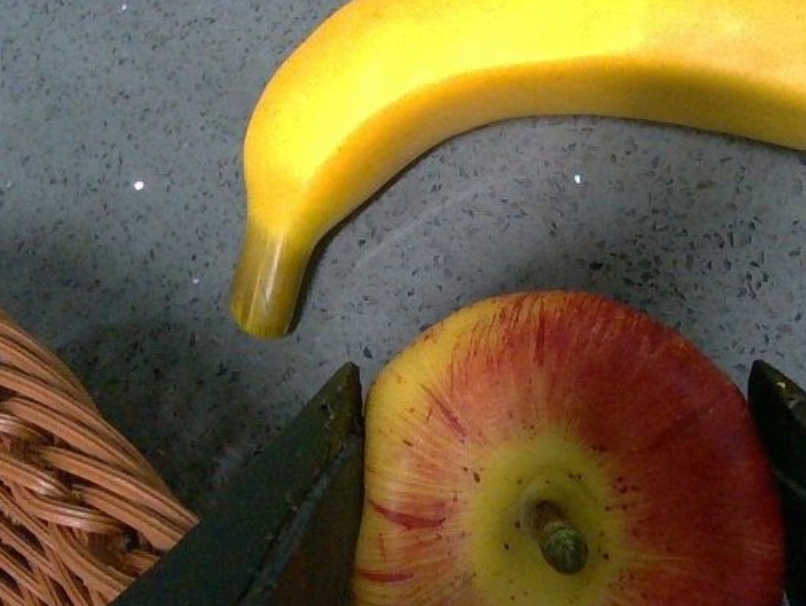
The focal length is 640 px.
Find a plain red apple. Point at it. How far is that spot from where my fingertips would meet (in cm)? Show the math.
Where the fingertips would meet: at (542, 374), depth: about 10.2 cm
Plain red apple: at (567, 463), depth: about 8.1 cm
Forward = object depth - fingertip depth = 8.1 - 10.2 = -2.1 cm
Right of the fingertips: about 0.1 cm
Down from the fingertips: about 0.7 cm
Total distance = sqrt(forward^2 + right^2 + down^2) = sqrt((-2.1)^2 + 0.1^2 + 0.7^2) = 2.2 cm
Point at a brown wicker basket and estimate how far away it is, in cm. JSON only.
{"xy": [74, 515], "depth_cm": 9.4}
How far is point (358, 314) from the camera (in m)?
0.165
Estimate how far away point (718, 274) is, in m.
0.147
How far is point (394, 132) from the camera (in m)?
0.153
